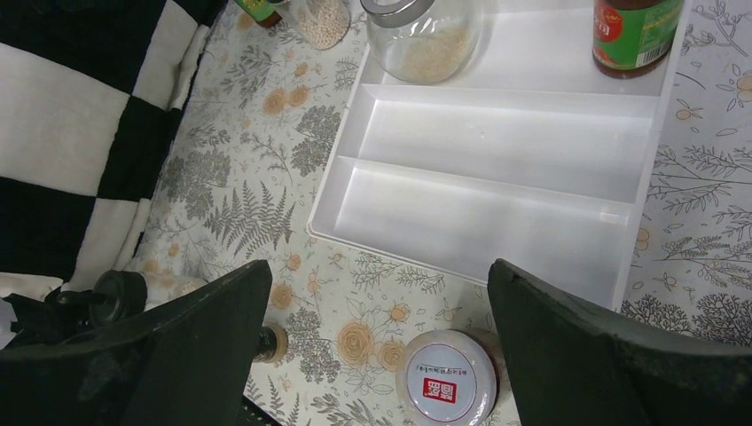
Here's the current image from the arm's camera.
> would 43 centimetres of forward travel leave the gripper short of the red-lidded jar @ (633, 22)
No.
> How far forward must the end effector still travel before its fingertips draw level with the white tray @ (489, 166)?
17.6 centimetres.
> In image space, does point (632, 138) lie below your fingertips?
No.
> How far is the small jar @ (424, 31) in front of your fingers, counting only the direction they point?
24.5 centimetres.
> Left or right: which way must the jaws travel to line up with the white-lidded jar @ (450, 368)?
Right.
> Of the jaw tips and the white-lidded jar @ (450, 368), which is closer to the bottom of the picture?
The white-lidded jar @ (450, 368).
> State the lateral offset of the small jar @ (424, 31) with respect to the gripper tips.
3.8 centimetres to the right.
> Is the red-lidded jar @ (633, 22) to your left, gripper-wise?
No.
